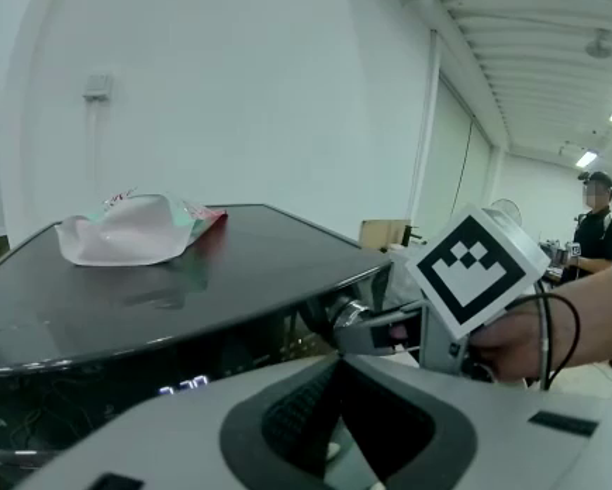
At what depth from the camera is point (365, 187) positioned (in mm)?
1278

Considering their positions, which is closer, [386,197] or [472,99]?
[386,197]

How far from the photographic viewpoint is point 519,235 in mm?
97

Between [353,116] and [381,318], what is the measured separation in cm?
119.2

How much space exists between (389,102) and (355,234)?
0.907 m

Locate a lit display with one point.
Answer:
[185, 386]

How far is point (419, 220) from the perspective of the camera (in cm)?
210.3

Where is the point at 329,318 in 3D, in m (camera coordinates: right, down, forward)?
(0.024, 0.078, 0.215)

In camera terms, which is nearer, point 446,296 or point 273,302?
point 446,296

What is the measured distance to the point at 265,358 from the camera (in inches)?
6.84

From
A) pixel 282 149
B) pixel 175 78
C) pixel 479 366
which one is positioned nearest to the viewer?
pixel 479 366

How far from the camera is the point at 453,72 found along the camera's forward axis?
1.566 meters

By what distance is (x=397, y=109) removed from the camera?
1.212 m

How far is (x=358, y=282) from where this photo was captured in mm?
234

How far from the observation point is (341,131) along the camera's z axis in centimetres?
103.8

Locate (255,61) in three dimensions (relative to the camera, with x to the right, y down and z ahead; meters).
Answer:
(-0.223, -0.736, 0.699)

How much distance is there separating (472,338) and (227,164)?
902 millimetres

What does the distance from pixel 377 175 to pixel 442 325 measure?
4.438ft
